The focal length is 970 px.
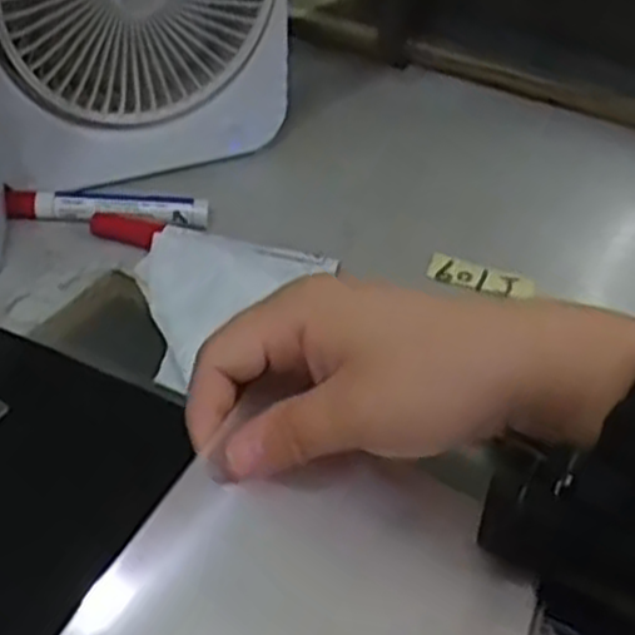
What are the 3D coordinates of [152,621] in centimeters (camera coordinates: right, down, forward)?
(-5.3, 9.8, 31.5)

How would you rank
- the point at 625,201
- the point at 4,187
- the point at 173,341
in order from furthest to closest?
the point at 625,201 > the point at 4,187 > the point at 173,341

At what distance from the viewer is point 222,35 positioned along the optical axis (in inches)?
22.49

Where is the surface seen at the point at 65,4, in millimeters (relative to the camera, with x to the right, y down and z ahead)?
(-139, -172, 518)

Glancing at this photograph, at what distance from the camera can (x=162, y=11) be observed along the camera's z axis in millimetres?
539

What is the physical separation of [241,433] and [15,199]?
0.267 metres

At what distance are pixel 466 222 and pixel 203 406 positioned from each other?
0.266 m

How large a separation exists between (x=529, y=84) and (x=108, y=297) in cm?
41.0

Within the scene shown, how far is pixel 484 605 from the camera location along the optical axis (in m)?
0.354

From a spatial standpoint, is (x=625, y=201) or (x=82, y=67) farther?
(x=625, y=201)

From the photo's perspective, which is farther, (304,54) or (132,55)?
(304,54)

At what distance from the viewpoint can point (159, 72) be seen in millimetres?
558

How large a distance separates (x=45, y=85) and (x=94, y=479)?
233mm

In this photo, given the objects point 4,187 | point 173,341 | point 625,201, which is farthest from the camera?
point 625,201

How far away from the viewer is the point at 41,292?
1.638ft

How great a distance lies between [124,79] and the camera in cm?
55.4

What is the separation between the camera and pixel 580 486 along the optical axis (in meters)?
0.352

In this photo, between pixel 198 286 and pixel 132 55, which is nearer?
pixel 198 286

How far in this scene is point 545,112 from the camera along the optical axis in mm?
709

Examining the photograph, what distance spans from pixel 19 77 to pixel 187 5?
0.104m

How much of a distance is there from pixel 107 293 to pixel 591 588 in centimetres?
27.1

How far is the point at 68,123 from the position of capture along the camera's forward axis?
54.7 cm

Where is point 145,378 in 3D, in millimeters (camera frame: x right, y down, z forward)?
(-79, 28, 445)
